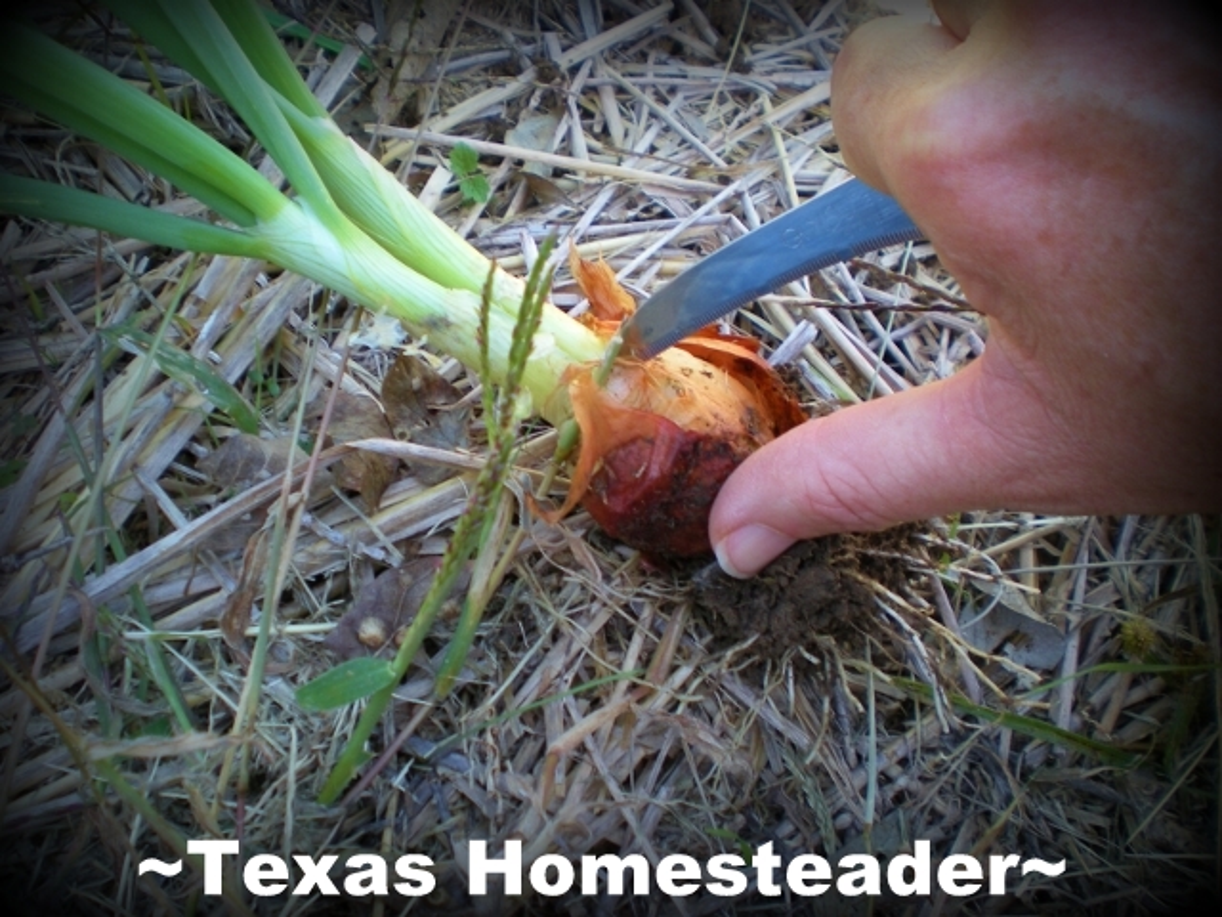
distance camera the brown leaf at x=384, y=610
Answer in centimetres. 24.5 centimetres or so.
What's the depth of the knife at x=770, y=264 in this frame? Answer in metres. 0.217 metres, roughly.
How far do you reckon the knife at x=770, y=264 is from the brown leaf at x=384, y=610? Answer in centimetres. approx 10.2 centimetres
